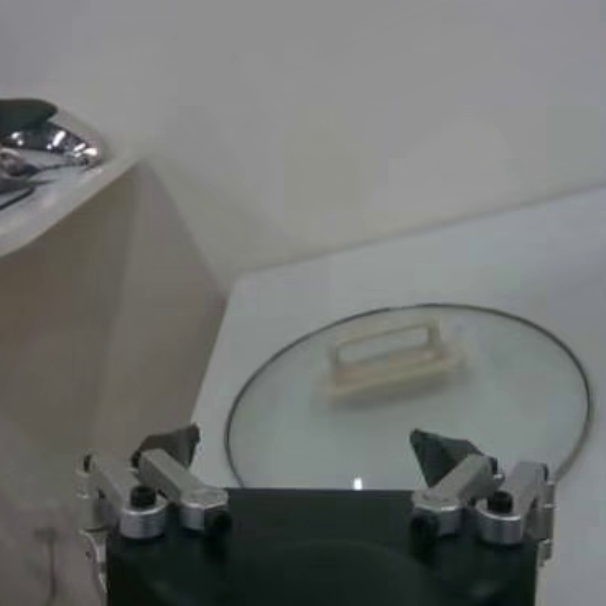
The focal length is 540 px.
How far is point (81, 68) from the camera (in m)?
0.662
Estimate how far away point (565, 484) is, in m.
0.326
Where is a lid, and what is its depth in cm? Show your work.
Pixel: (456, 371)
Edge pixels: (239, 396), (588, 396)
Size in the image = 588 - 239 = 349 px
Real size: about 28.2 cm
Depth = focal length * real size / size in the image = 540 * 28.2 / 349 = 43.6 cm
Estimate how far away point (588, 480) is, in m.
0.325
